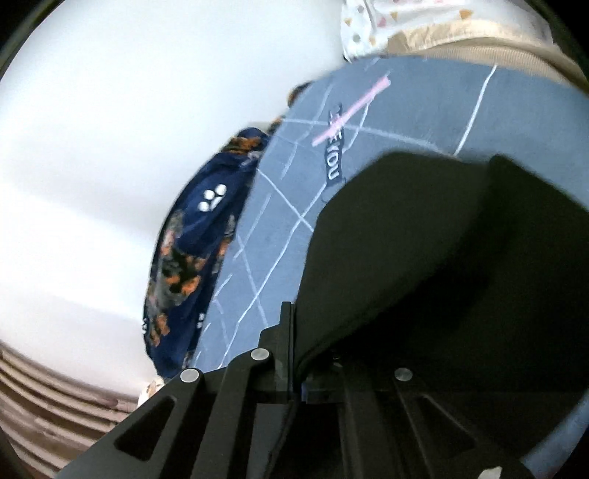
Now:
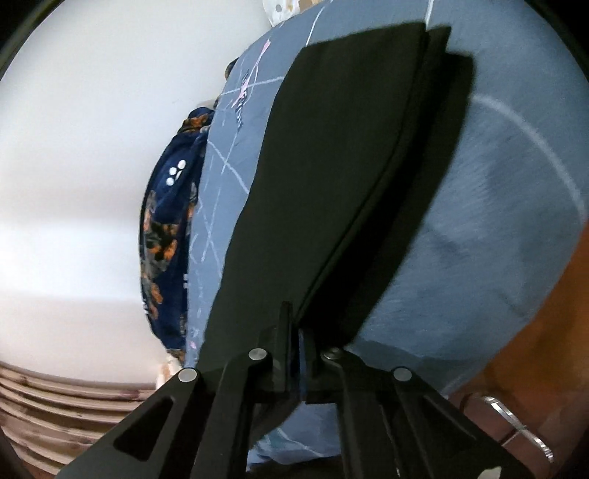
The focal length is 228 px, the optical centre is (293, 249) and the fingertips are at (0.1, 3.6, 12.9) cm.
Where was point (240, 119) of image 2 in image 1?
[336, 169]
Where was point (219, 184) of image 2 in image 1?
[285, 239]
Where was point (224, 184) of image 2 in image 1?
[293, 241]
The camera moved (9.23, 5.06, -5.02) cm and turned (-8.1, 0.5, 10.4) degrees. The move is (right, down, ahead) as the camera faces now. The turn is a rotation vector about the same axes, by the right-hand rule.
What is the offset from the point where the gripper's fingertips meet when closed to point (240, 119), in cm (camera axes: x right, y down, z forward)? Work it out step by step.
In image 1: (336, 169)
Lens distortion: too large to triangulate
Estimated depth ≈ 25.8 cm
Right of the camera ≈ -7.0 cm
Down from the camera ≈ -17.1 cm
From the fingertips = (right, down, depth) - fingertips = (-7.0, -17.1, 25.8) - (0.1, 3.6, 12.9) = (-7.1, -20.7, 12.9) cm
Is that point where the fingertips would close? no
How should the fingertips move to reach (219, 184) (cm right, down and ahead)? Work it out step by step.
In image 1: (285, 239)
Lens distortion: too large to triangulate
Estimated depth ≈ 31.4 cm
Right of the camera ≈ -10.9 cm
Down from the camera ≈ -9.7 cm
From the fingertips = (right, down, depth) - fingertips = (-10.9, -9.7, 31.4) - (0.1, 3.6, 12.9) = (-11.0, -13.3, 18.5) cm
Is that point where the fingertips would close? no
